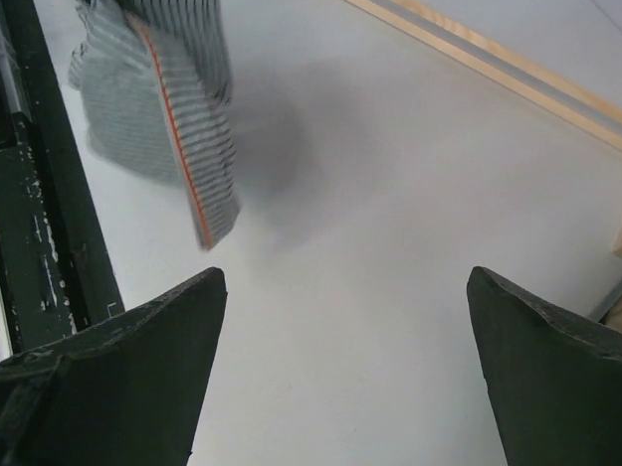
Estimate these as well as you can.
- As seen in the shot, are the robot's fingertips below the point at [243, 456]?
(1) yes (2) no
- (2)
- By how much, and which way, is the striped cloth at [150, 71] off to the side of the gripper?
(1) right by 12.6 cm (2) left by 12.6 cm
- (2)
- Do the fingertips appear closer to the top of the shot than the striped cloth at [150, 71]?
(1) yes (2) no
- (2)
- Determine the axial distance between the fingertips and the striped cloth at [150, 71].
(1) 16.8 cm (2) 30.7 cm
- (1)
